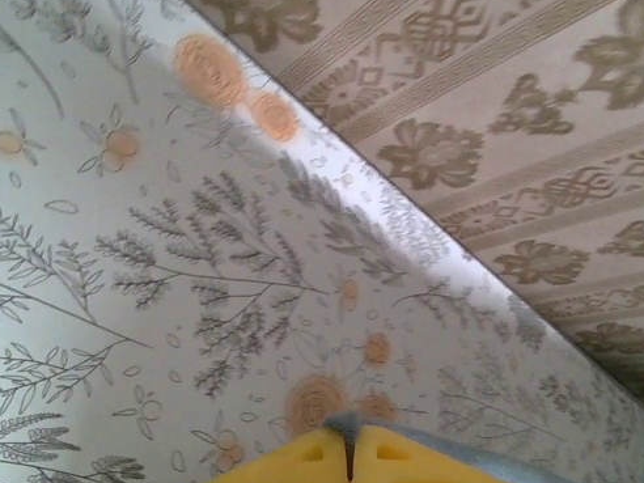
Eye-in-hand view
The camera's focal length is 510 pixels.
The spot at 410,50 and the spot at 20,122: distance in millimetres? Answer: 186
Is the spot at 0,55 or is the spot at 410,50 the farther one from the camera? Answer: spot at 410,50
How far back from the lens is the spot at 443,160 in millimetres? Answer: 333
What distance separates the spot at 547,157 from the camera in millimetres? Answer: 306
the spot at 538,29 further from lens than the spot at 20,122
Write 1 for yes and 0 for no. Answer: 1
